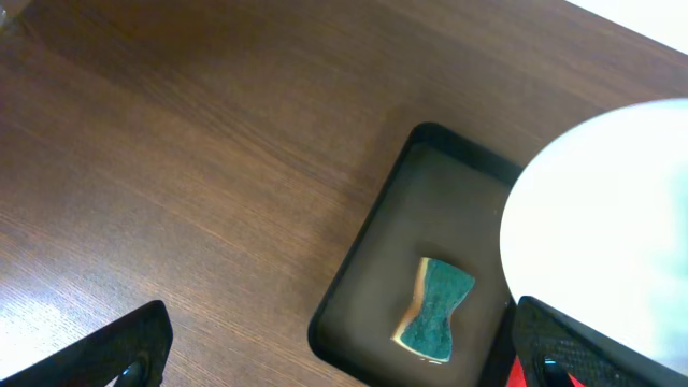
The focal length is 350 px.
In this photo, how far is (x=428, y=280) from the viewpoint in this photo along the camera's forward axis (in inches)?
13.82

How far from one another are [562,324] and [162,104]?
453mm

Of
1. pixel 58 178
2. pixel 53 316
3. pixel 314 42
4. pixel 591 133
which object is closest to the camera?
pixel 591 133

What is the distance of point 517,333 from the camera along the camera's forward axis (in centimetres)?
9.4

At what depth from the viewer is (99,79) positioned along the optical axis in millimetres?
419

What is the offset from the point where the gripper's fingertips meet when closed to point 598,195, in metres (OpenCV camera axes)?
(0.174, -0.033, 0.141)

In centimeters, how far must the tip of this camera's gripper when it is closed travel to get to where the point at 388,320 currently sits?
29.1

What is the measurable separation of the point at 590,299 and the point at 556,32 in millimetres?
411

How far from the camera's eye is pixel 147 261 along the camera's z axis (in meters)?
0.366

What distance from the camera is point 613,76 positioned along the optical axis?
47.6 cm

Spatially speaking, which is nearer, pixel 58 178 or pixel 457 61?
pixel 58 178

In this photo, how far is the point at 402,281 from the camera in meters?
0.377

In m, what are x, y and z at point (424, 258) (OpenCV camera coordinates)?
(0.082, 0.066, 0.364)

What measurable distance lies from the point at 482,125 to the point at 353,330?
11.51 inches

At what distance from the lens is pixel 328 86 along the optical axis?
1.440 ft

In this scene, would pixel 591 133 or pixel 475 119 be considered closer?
pixel 591 133

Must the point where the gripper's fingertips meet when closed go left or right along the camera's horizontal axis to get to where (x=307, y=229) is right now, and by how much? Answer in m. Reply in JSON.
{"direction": "left", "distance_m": 0.040}

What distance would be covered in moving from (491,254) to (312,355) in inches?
8.81

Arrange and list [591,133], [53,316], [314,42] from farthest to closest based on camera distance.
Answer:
[314,42] > [53,316] > [591,133]

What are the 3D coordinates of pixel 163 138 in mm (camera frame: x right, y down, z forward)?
(-211, -66, 405)

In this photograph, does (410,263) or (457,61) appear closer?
(410,263)

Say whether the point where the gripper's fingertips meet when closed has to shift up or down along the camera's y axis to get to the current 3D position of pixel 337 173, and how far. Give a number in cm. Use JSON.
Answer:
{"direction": "up", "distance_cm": 5.8}

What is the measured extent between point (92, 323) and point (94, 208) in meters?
0.120

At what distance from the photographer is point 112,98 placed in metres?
0.414

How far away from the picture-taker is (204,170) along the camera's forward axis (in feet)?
1.305

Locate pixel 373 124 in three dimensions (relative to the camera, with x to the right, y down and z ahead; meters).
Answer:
(0.035, -0.086, 0.429)

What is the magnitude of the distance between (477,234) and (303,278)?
202 mm
